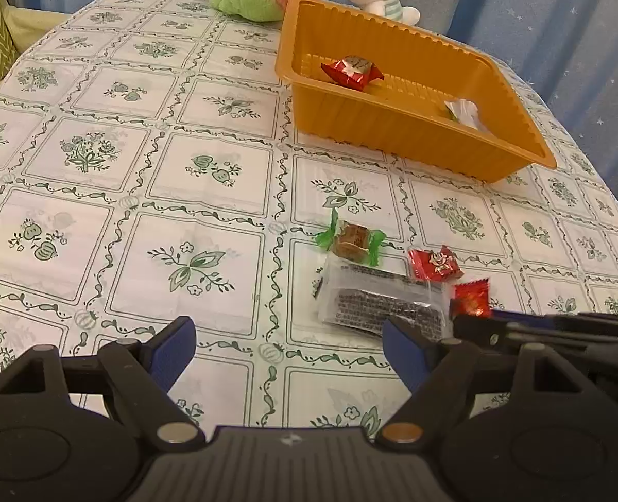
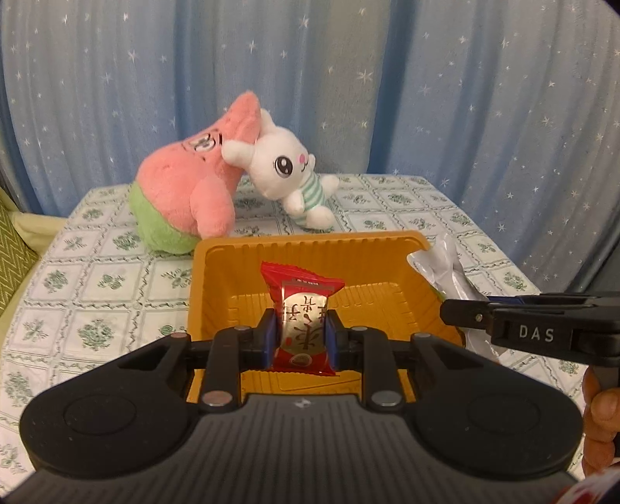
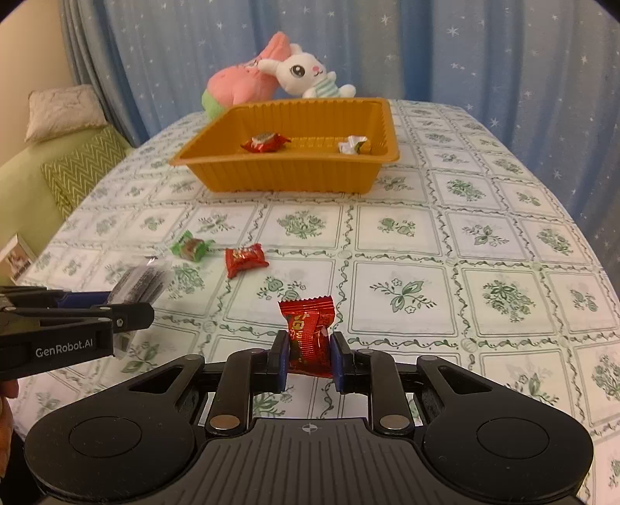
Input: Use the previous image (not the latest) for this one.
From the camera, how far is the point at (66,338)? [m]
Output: 0.242 m
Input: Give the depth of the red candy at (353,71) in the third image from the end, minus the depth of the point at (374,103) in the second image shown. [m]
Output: -0.172 m
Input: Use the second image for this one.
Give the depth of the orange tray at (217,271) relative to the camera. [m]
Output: 0.301 m
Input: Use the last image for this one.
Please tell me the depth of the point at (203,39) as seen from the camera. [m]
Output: 0.725 m
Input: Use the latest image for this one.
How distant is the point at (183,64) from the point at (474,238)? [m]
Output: 1.149 m
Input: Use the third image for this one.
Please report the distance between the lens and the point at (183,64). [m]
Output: 0.833 m
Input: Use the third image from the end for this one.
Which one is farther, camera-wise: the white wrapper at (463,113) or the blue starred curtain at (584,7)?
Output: the blue starred curtain
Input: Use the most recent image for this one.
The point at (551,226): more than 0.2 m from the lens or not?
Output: yes
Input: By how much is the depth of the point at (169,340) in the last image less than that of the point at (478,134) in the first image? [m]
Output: 0.067 m
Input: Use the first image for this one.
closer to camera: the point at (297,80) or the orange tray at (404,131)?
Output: the point at (297,80)
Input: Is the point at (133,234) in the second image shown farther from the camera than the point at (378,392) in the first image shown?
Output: yes
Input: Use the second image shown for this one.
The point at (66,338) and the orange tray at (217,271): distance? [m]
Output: 0.213 m
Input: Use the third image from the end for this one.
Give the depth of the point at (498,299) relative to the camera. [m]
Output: 0.267 m
